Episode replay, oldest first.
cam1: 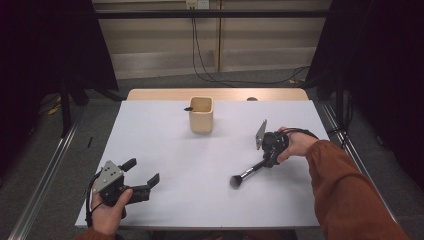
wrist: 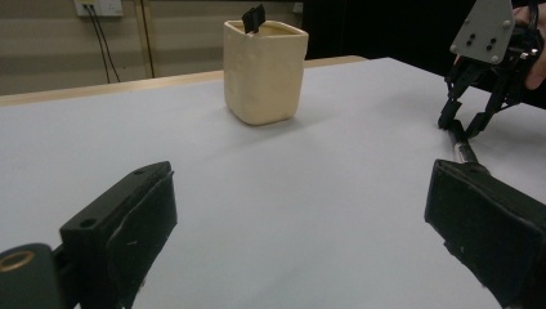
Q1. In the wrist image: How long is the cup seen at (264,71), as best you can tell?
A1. Around 13.4 cm

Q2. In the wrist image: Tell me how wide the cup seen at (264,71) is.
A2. Around 9.5 cm

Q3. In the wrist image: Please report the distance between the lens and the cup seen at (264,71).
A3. Around 30.5 cm

